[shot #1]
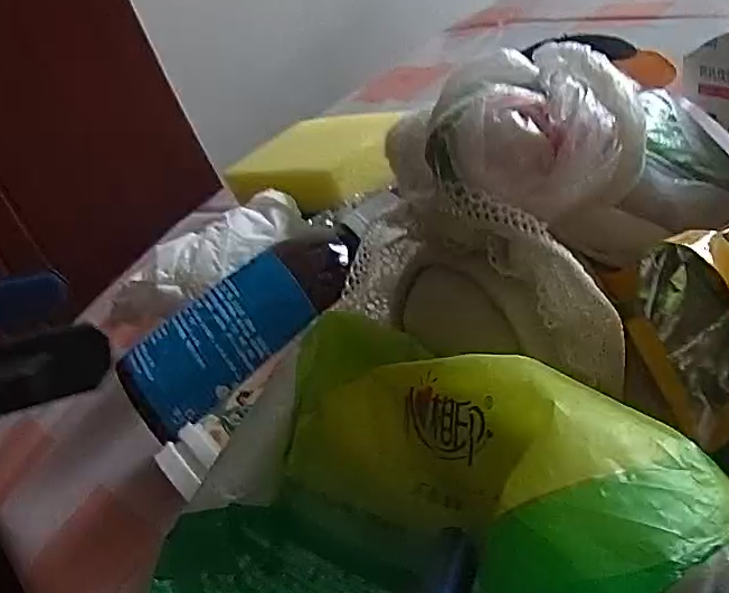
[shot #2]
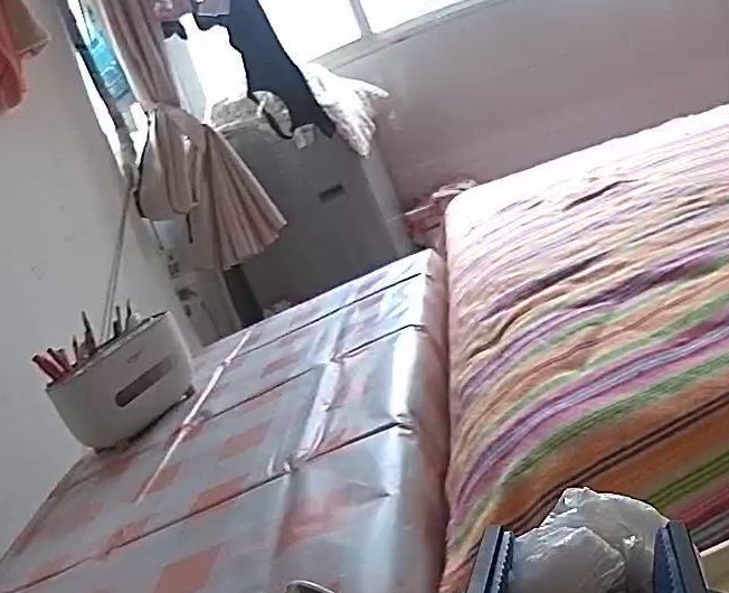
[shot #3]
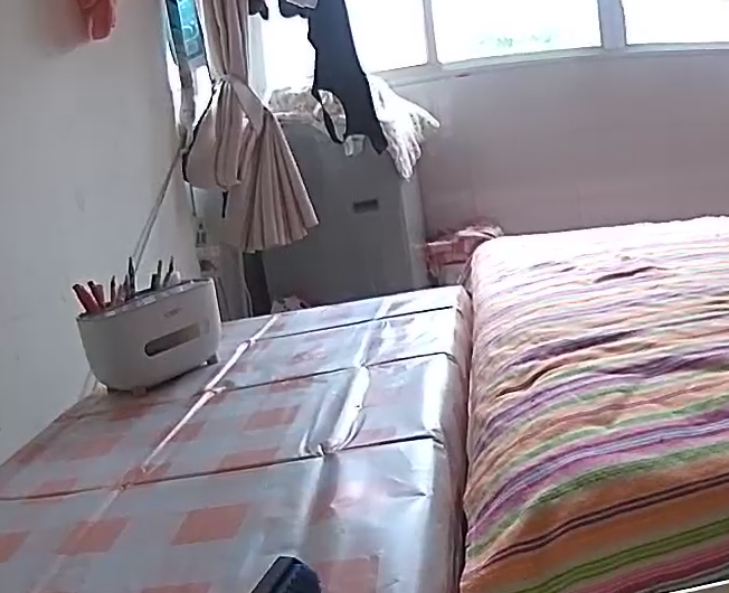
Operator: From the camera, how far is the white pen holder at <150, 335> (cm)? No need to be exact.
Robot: 92 centimetres
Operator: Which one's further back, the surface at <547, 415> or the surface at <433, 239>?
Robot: the surface at <433, 239>
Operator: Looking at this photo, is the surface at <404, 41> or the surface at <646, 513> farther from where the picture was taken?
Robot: the surface at <404, 41>
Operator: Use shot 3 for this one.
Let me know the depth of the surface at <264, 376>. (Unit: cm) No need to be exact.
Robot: 87 centimetres
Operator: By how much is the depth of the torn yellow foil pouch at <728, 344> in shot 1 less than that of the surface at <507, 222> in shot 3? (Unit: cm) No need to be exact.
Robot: 275 centimetres
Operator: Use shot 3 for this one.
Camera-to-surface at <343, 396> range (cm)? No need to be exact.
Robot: 72 centimetres
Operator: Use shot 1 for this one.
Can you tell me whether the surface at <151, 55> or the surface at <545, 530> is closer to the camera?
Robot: the surface at <545, 530>
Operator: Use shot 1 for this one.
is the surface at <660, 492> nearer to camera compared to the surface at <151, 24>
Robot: yes
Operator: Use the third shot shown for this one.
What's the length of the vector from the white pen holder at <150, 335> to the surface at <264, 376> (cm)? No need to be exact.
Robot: 18 centimetres
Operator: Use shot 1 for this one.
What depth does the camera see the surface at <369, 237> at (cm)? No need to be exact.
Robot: 19 centimetres
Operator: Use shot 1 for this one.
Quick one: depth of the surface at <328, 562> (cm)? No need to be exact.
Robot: 14 centimetres
